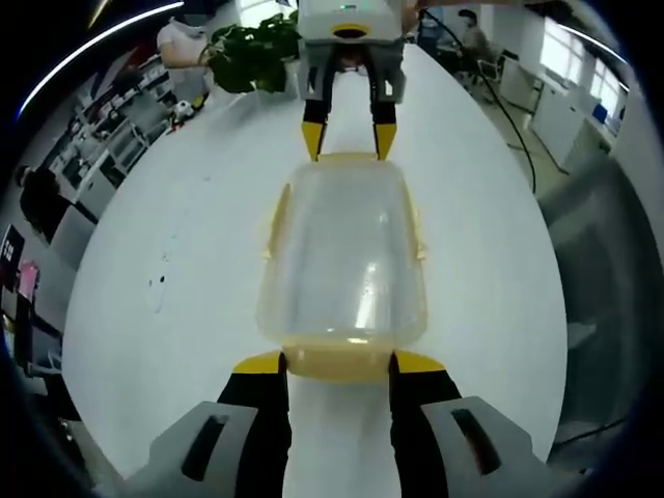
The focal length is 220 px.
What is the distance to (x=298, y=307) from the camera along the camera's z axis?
21.5 centimetres

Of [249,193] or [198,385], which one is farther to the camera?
[249,193]

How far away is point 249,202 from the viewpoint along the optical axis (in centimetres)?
30.5

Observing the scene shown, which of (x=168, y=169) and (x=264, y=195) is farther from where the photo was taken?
(x=168, y=169)

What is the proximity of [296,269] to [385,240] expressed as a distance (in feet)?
0.332

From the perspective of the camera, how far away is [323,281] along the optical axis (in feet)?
0.734

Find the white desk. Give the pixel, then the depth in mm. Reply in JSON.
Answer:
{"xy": [188, 270], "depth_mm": 261}

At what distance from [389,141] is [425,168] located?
0.139m

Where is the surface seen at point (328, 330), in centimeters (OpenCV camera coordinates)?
(-0.9, 7.5, 19.5)

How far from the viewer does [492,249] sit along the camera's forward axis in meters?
0.226

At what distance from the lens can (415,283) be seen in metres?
0.213

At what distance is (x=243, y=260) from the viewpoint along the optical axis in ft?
0.844

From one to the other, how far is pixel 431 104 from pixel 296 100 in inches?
13.72

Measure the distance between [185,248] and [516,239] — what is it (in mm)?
481

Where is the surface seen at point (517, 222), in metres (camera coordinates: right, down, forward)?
(0.259, -0.039, 0.238)

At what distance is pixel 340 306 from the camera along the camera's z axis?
20.7 centimetres

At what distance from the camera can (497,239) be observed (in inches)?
9.11

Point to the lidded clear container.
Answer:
(344, 259)

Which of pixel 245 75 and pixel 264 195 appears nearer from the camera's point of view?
pixel 264 195
